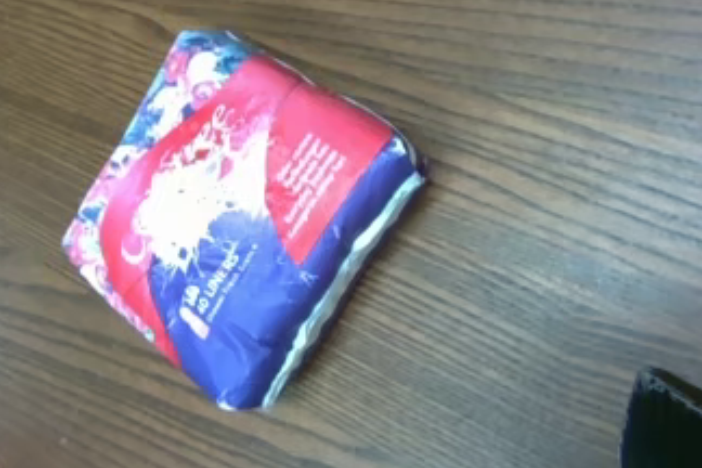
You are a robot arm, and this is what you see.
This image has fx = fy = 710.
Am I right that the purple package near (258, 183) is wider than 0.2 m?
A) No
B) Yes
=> A
